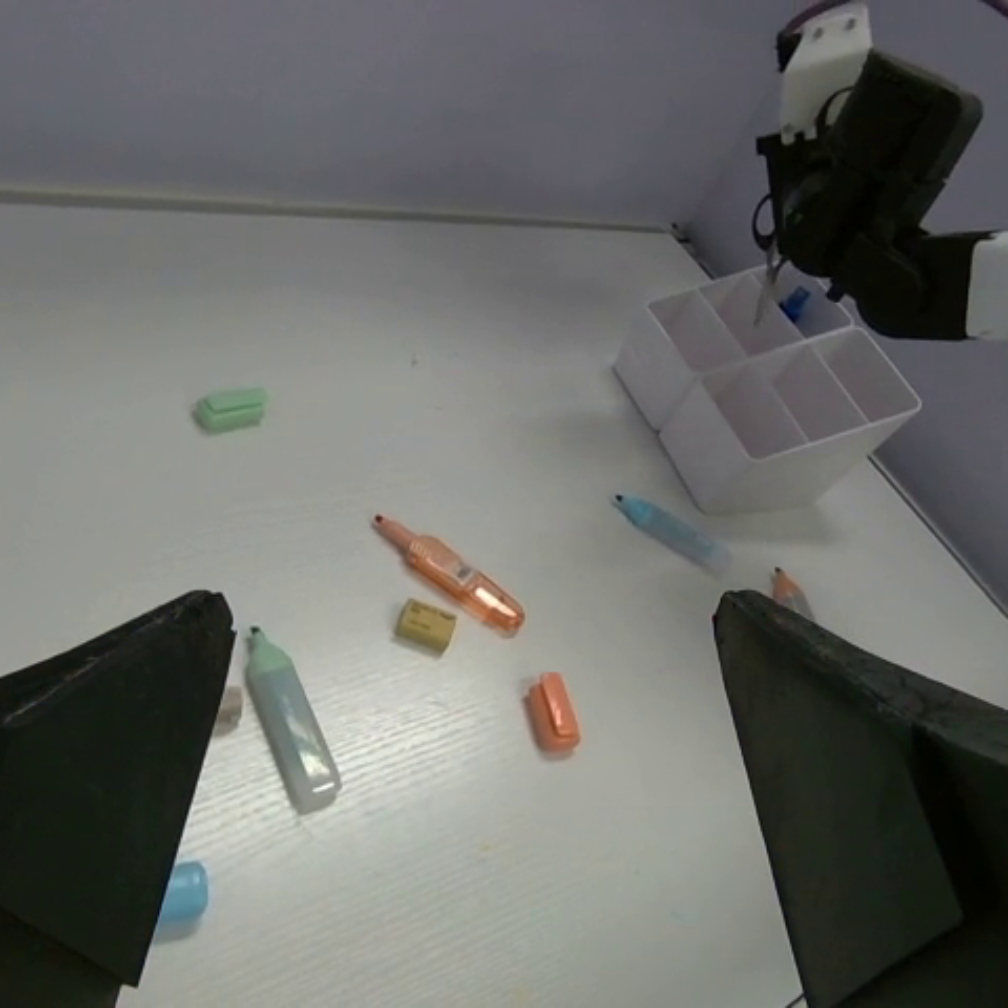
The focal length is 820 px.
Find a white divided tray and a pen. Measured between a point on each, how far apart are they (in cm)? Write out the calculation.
White divided tray: at (765, 410), depth: about 66.7 cm
Pen: at (654, 519), depth: about 63.3 cm
Offset in the image plane: about 13.1 cm
Depth offset = 66.7 - 63.3 = 3.4 cm
Straight-line distance = sqrt(offset in the image plane^2 + depth offset^2) = sqrt(13.1^2 + 3.4^2) = 13.5 cm
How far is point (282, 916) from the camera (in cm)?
37.2
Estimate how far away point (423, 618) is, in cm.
49.4
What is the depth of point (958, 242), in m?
0.441
